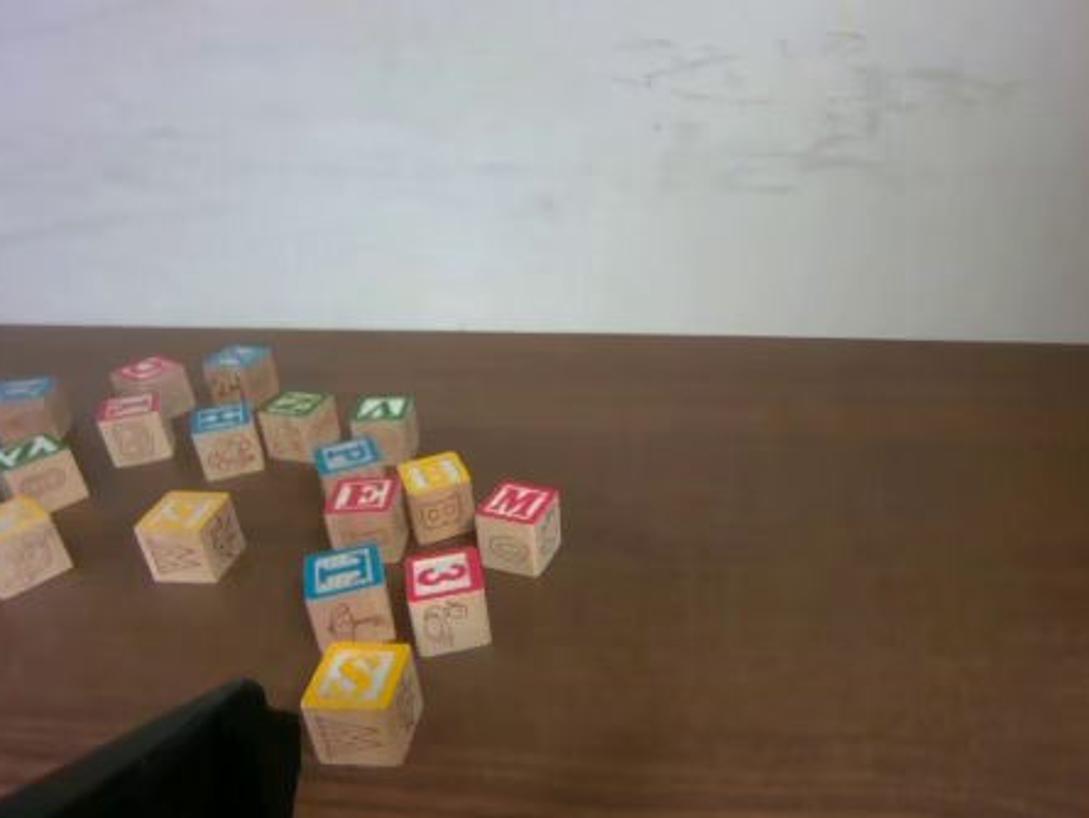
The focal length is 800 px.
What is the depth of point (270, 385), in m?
0.524
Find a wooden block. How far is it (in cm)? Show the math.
Pixel: (363, 701)
Edges: (362, 642), (362, 765)
Size in the image = 765 - 642 = 123 px
Real size ≈ 4.3 cm
Distance from the camera = focal length · real size / size in the image = 800 · 4.3 / 123 = 28.0 cm
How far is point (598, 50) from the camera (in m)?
0.532
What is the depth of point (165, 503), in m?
0.370
